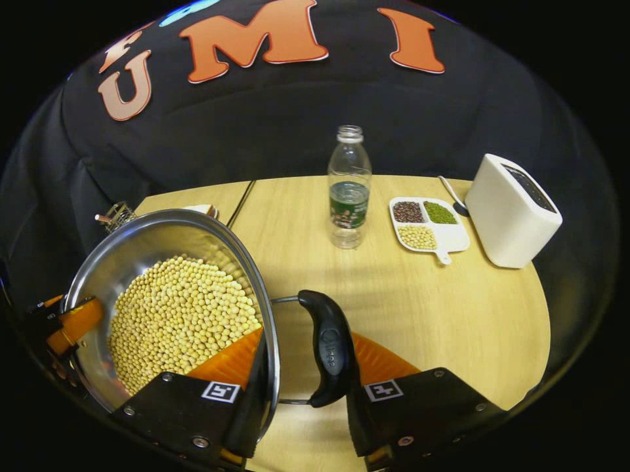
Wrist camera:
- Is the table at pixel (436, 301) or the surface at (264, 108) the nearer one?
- Should be the table at pixel (436, 301).
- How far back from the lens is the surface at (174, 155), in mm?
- It's roughly 544 mm from the lens.
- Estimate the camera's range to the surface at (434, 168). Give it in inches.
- It's about 23.0 in away.
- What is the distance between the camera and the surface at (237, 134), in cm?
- About 53.6 cm from the camera.
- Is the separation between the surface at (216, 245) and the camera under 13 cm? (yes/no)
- no
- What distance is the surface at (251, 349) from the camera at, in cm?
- The depth is 10.0 cm.
